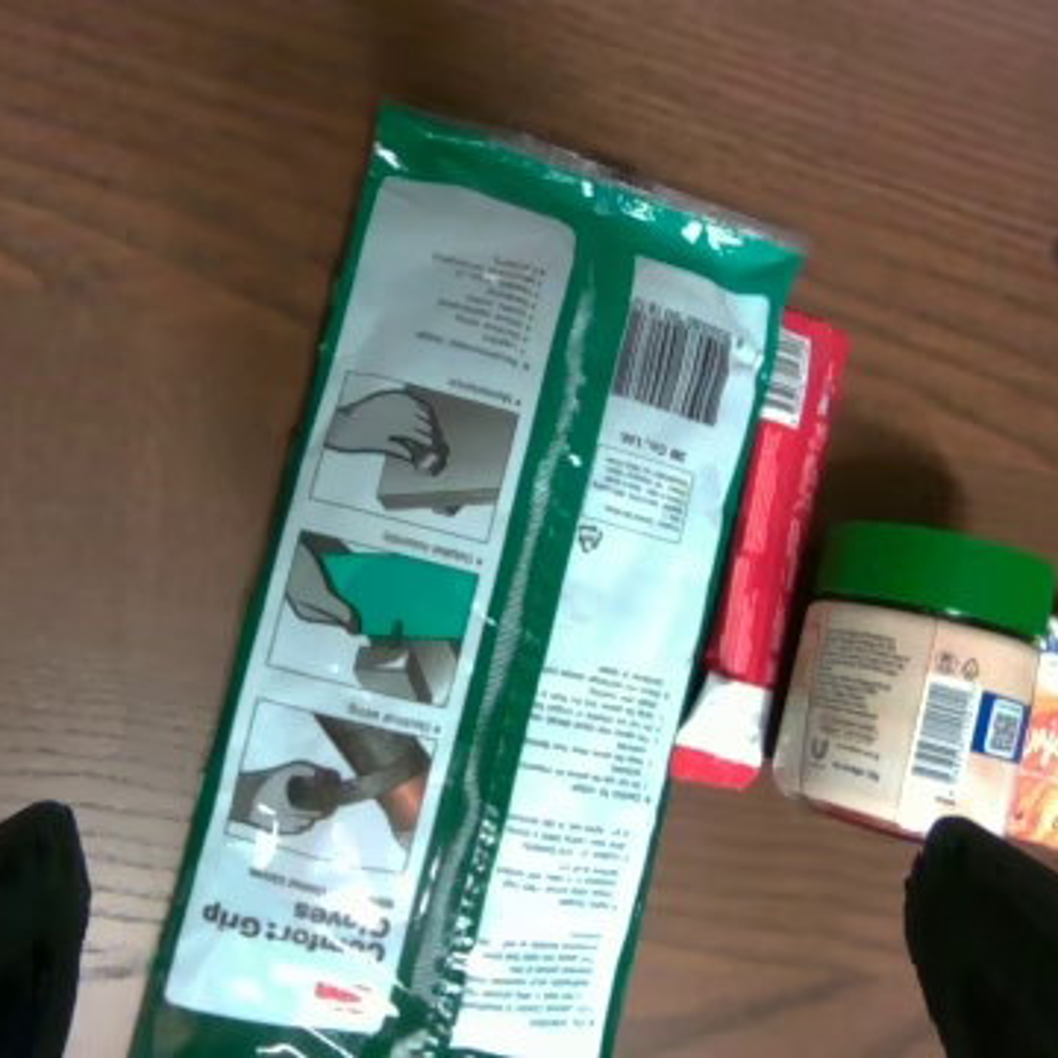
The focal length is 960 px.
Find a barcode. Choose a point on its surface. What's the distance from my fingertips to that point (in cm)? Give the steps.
Where the fingertips would meet: pixel (499, 869), depth ≈ 9.5 cm
Barcode: pixel (674, 351), depth ≈ 29.0 cm
Ahead = object depth - fingertip depth = 29.0 - 9.5 = 19.5 cm
Right of the fingertips ≈ 5.1 cm
Down from the fingertips ≈ -8.8 cm
Distance = √(ahead² + right² + down²) = √(19.5² + 5.1² + (-8.8)²) = 22.0 cm
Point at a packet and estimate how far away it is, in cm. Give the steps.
Location: (421, 853)
Edge pixels: (262, 579), (682, 690)
Apparent size = √((682 - 262)² + (690 - 579)²) = 434 px
Real size ≈ 12.9 cm
Distance from the camera = focal length × real size / apparent size = 960 × 12.9 / 434 = 28.5 cm
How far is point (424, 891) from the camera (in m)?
0.265
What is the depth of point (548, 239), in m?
0.283
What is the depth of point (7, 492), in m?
0.257
